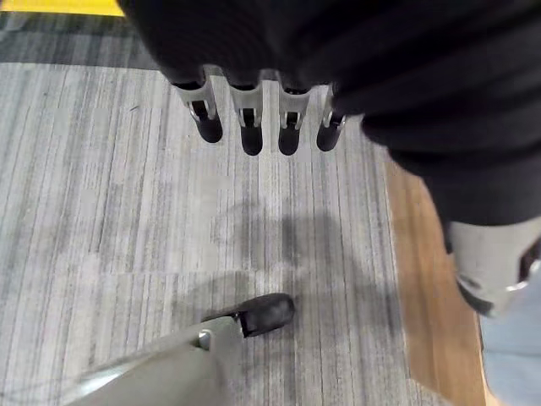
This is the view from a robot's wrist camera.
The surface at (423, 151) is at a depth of 60 mm.
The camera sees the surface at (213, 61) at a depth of 68 mm.
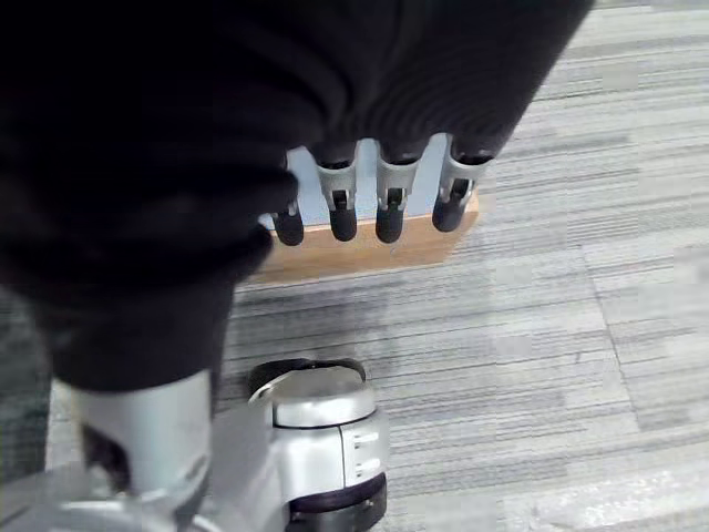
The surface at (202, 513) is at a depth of 155 mm.
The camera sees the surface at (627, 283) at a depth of 523 mm.
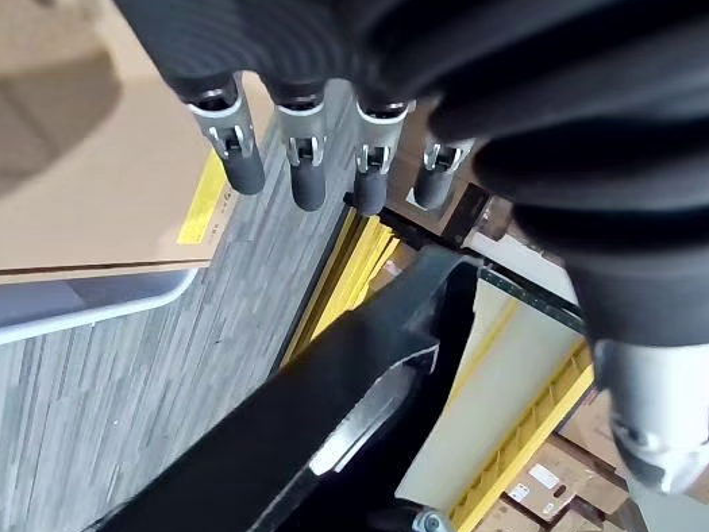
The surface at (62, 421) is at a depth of 1130 mm.
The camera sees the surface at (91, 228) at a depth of 333 mm.
